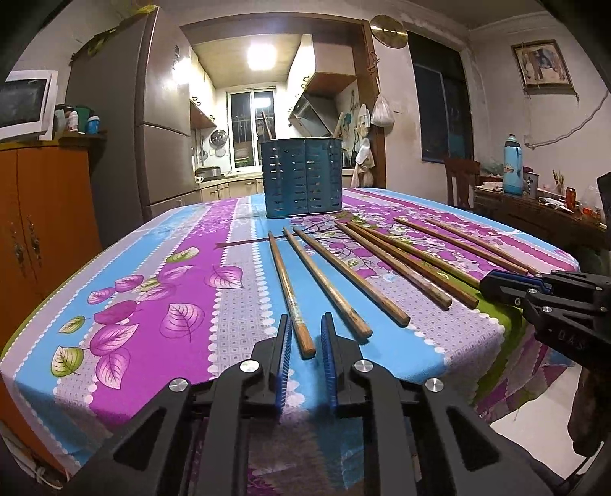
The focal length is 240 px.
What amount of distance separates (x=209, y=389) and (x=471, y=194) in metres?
2.330

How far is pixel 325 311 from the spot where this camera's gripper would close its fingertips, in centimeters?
2.3

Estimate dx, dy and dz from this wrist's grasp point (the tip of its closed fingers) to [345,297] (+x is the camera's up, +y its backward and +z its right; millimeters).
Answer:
(8, -32, 29)

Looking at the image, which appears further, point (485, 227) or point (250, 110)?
point (250, 110)

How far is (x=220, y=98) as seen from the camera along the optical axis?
2.863 metres

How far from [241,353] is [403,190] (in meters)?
1.811

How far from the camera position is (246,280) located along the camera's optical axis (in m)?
0.194

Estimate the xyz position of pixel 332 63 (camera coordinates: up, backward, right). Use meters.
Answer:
(1.626, -1.431, 0.226)

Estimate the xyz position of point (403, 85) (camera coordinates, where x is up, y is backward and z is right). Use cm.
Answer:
(135.7, -133.1, 76.6)

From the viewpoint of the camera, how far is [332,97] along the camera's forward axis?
2.080 meters

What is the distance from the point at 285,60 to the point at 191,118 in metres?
1.394

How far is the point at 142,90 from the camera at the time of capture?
58.8cm

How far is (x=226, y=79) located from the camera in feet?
8.250

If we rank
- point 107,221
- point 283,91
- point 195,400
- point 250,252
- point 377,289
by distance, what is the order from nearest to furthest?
1. point 195,400
2. point 377,289
3. point 250,252
4. point 107,221
5. point 283,91

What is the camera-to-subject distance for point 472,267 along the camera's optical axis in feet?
0.619

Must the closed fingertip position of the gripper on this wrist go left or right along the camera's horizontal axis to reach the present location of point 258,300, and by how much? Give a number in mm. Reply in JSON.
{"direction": "left", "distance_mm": 33}

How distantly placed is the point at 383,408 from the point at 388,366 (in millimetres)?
52

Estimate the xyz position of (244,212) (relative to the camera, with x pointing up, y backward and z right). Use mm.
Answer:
(104, -493, -131)

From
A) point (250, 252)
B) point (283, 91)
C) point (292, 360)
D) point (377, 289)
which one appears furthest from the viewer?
point (283, 91)

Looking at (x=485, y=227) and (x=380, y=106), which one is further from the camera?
(x=380, y=106)

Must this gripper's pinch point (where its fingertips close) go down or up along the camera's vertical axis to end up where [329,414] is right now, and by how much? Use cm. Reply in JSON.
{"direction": "down", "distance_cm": 3.1}

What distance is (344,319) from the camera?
13.9 centimetres

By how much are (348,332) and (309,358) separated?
29 mm

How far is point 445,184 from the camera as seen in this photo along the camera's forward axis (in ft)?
5.619

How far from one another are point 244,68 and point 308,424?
136.68 inches

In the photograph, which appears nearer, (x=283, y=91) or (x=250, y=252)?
(x=250, y=252)

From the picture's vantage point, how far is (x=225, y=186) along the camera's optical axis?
283.1 centimetres
